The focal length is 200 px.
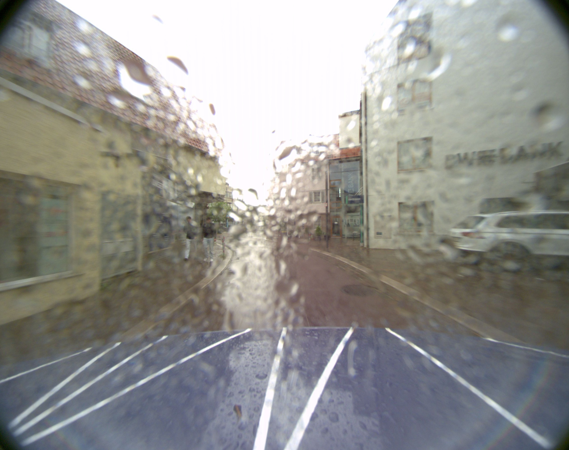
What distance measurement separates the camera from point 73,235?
4017mm

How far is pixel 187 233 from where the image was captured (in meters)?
8.49

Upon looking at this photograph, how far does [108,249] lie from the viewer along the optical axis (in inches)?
186

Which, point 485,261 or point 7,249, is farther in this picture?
point 485,261

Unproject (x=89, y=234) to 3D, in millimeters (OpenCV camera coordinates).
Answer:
(-4125, 149, 4210)

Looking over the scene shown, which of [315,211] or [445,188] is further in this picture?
[315,211]

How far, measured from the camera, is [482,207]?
9875 millimetres

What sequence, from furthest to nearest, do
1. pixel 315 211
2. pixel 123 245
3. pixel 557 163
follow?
pixel 315 211, pixel 557 163, pixel 123 245

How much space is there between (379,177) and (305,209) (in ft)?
36.6

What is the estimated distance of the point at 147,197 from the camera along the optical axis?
5.96 m

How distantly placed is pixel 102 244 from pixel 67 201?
1072 millimetres

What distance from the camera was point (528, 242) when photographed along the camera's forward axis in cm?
511

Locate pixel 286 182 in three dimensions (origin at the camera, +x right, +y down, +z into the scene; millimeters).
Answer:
(52, -4796, 21484)

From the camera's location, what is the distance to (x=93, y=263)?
4263 millimetres

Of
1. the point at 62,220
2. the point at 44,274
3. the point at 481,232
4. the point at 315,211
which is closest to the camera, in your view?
the point at 44,274

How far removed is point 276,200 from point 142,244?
17642 mm

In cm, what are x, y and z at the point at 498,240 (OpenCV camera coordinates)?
(569, 37, 534)

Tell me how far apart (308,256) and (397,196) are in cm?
576

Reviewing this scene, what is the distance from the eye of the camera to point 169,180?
24.4ft

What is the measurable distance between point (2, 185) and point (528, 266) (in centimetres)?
1101

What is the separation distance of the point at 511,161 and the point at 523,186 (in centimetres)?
121

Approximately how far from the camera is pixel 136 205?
18.2ft
